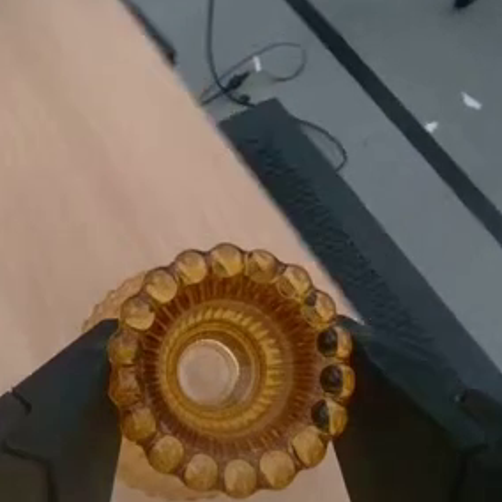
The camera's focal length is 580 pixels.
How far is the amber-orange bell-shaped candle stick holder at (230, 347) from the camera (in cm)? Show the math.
True size ~ 3.8 cm
Opposite edges: (202, 251), (252, 492)
Size in the image = sqrt((252 - 202)**2 + (492 - 251)**2) = 246 px
Depth = focal length * true size / size in the image = 580 * 3.8 / 246 = 9.0 cm
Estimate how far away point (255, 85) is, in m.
1.559
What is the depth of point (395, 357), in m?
0.087
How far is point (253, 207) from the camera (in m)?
0.252
